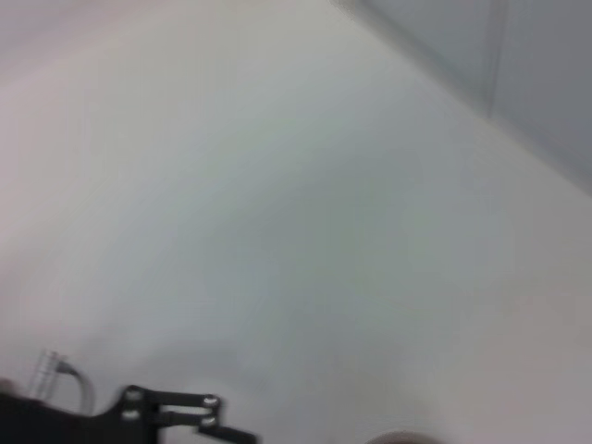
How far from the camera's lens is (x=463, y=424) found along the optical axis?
1.251 feet

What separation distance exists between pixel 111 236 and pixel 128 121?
16.1 cm

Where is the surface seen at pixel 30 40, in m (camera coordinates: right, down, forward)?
(-0.312, -0.211, 0.650)

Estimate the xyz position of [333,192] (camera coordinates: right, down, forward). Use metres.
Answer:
(0.029, -0.029, 0.528)

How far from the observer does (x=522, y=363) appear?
15.86 inches

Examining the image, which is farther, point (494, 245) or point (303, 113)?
point (303, 113)

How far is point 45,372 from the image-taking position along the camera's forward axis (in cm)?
45.2

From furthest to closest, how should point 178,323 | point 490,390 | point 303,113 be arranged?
point 303,113, point 178,323, point 490,390

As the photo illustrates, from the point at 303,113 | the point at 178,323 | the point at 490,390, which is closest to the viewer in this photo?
the point at 490,390

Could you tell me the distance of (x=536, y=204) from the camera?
0.49 meters

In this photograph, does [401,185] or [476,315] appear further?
[401,185]

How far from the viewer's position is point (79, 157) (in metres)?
0.61

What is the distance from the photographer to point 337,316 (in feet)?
1.47

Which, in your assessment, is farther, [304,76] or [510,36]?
[304,76]

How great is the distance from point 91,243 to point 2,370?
13.1cm

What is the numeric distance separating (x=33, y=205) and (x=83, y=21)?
0.803 ft

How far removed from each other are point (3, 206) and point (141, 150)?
15.0cm

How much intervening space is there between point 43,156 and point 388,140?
37.4cm

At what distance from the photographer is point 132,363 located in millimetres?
447

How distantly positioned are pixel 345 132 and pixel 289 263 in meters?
0.17

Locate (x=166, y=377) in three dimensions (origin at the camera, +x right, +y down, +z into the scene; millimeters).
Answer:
(-104, 119, 435)

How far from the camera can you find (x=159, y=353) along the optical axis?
44.9 cm

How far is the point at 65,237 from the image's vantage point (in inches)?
21.36
